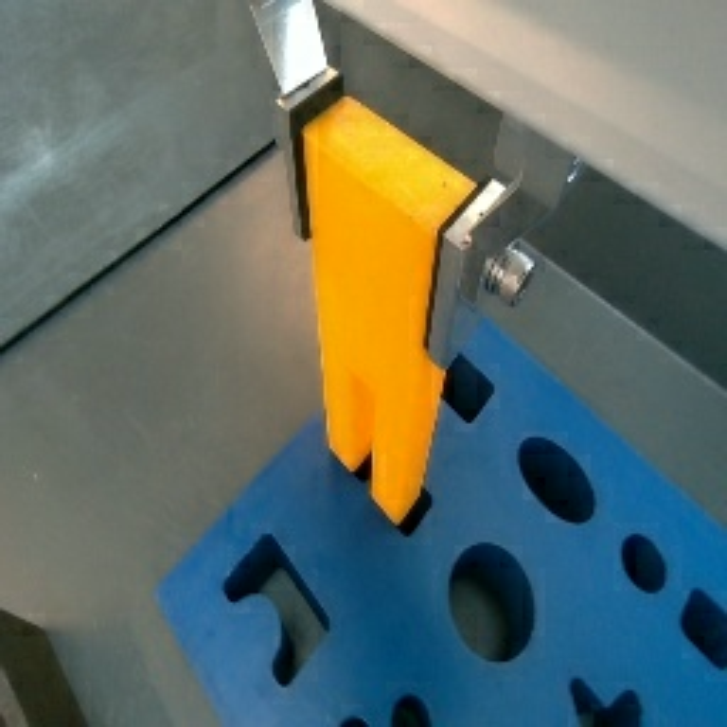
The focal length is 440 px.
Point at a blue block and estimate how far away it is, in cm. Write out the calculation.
Pixel: (609, 583)
Opposite edges: (217, 525), (717, 525)
Size in the image = 717 - 217 = 500 px
Physical size: about 26.5 cm
Depth = focal length * physical size / size in the image = 440 * 26.5 / 500 = 23.3 cm
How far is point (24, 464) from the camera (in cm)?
30.1
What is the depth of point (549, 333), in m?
0.35
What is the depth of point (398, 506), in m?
0.21
